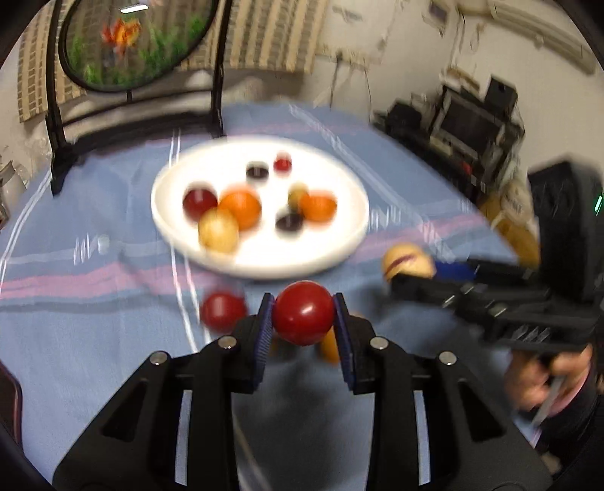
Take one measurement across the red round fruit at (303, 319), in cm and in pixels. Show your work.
Physical size ≈ 3.4 cm
Edges: (303, 280), (303, 346)
Size in the image = 346 - 280 = 66 px
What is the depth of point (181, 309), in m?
0.167
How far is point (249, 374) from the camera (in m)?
0.065
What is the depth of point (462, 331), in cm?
19.5
